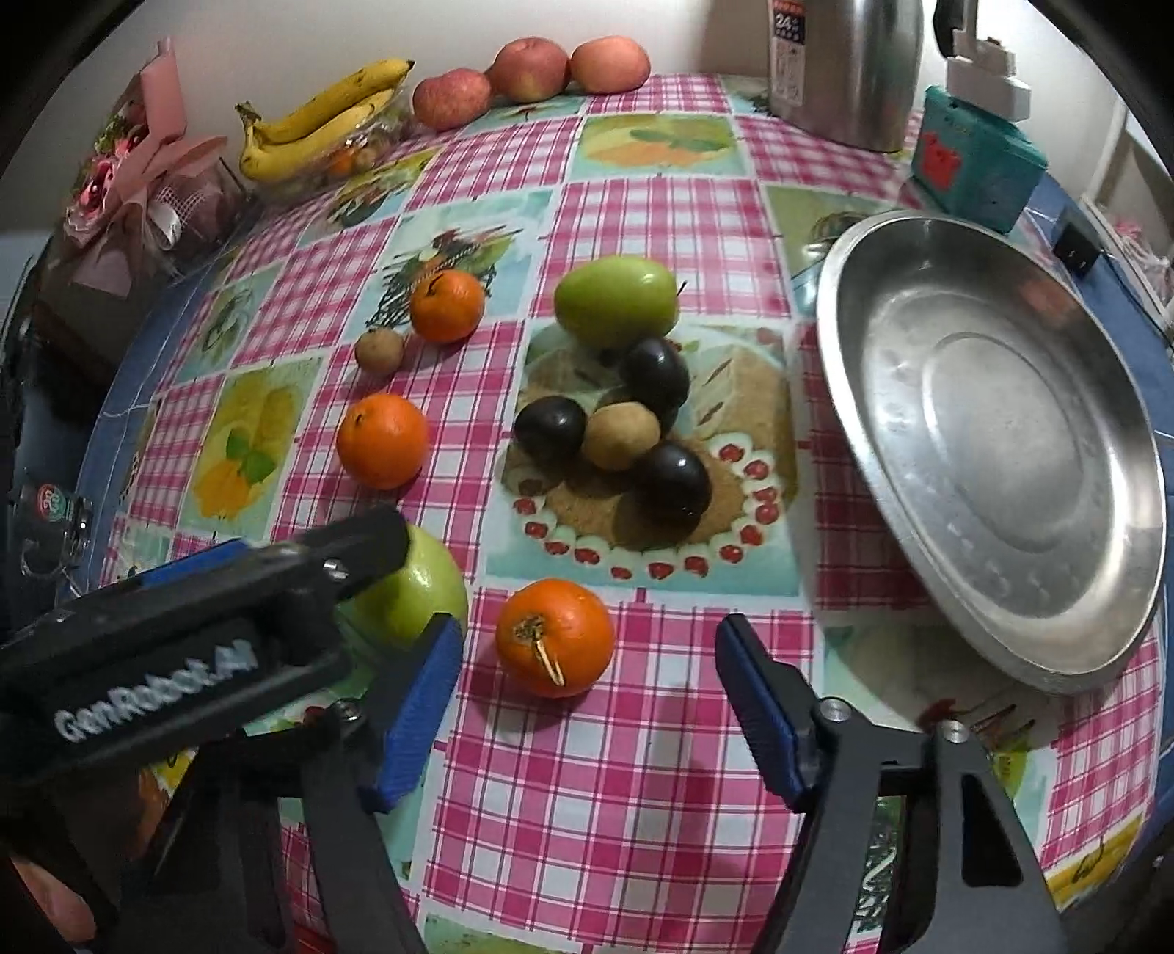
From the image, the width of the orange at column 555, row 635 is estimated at 4 centimetres.
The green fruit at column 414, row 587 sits 13 centimetres from the camera.
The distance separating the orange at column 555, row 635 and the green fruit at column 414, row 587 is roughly 5 centimetres.
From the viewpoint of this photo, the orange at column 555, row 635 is 12 centimetres away.
